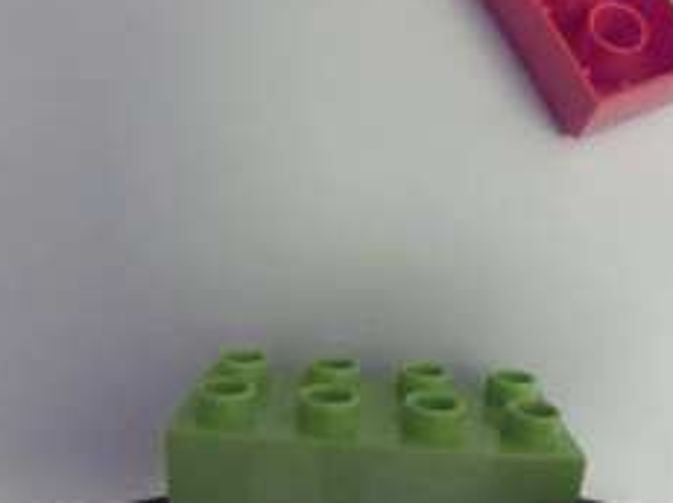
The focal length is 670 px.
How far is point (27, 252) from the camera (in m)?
0.143
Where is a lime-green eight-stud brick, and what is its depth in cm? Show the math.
Position in the image: (376, 460)
Edges: (165, 441), (582, 473)
Span in pixels = √((582 − 165)² + (473 − 441)²) = 418 px
Real span ≈ 6.8 cm
Depth = focal length × real span / span in pixels = 670 × 6.8 / 418 = 10.9 cm
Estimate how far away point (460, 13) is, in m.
0.146
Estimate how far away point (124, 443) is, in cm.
13.8
